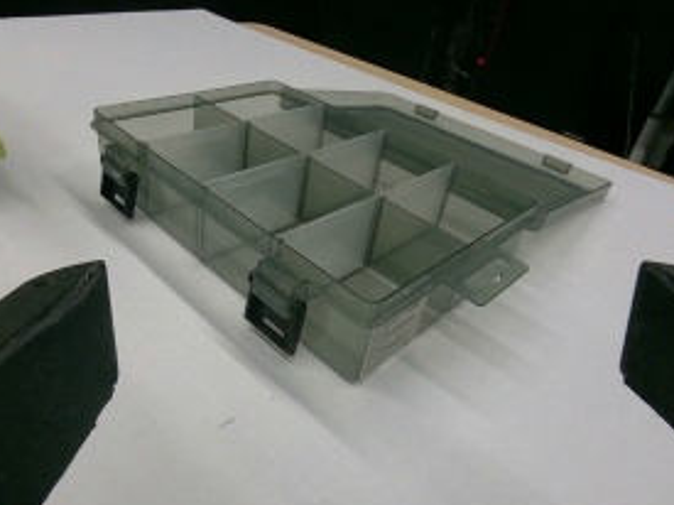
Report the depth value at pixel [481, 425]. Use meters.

0.192 m

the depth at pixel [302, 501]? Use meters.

0.158 m

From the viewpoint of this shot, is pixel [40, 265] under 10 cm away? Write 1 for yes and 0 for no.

0

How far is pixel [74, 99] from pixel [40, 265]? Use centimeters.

22.2 cm

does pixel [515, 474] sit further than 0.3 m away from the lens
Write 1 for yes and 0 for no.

0

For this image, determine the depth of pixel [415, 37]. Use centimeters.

177.0 cm

